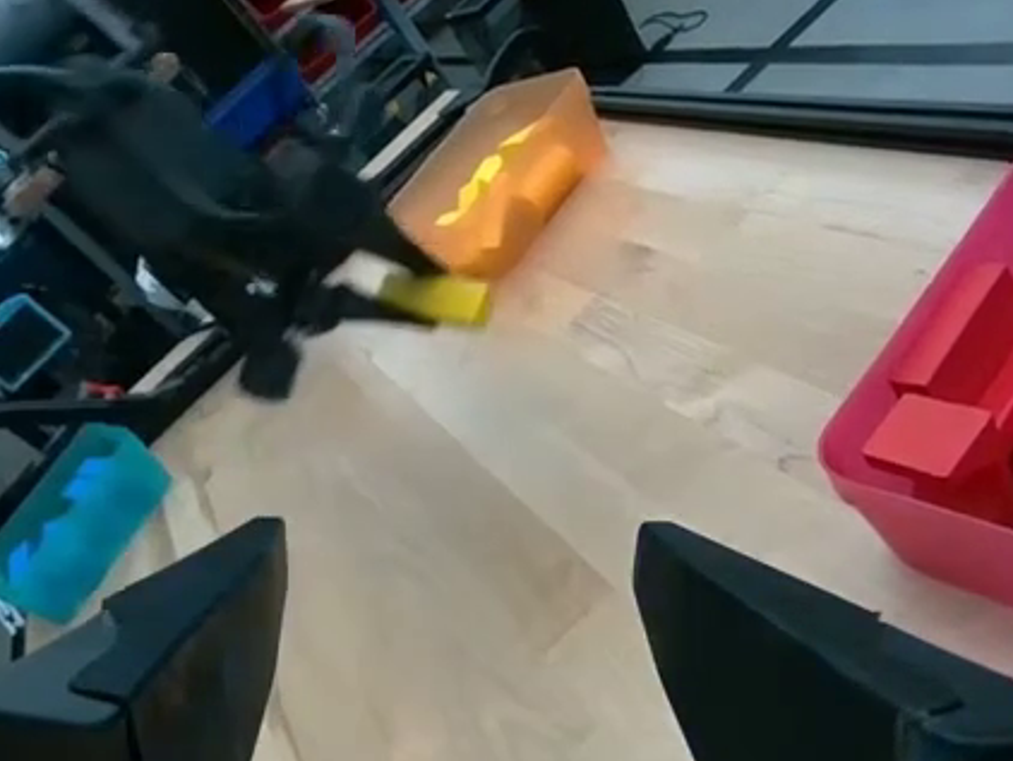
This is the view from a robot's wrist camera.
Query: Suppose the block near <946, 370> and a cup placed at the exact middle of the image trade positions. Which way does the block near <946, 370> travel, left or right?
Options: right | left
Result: left
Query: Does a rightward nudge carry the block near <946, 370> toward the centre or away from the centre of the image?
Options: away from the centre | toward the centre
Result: away from the centre
